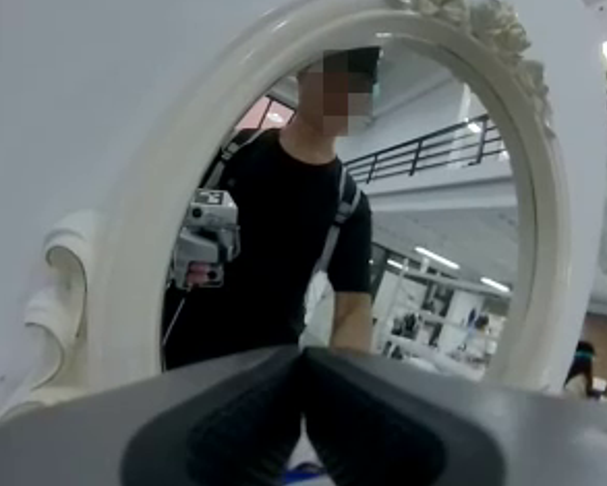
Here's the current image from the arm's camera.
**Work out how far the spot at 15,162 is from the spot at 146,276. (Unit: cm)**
approximately 13.1 centimeters

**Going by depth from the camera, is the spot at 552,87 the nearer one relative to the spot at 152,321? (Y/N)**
N

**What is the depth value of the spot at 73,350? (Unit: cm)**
approximately 19.1 centimeters

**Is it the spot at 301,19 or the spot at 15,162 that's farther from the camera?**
the spot at 301,19

